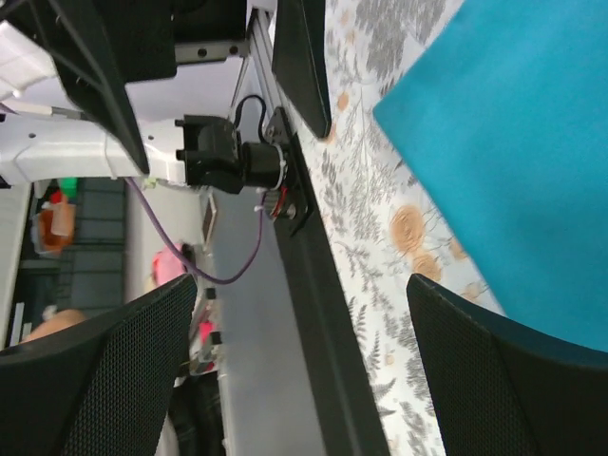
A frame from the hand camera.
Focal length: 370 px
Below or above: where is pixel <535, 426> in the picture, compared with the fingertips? Pixel <535, 426> appears below the fingertips in the picture.
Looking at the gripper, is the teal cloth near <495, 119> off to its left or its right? Right for the teal cloth near <495, 119>.
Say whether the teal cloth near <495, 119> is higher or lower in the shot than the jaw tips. The teal cloth near <495, 119> is higher in the shot.
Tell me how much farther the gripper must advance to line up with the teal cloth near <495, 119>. Roughly 0.12 meters ahead of the tips.
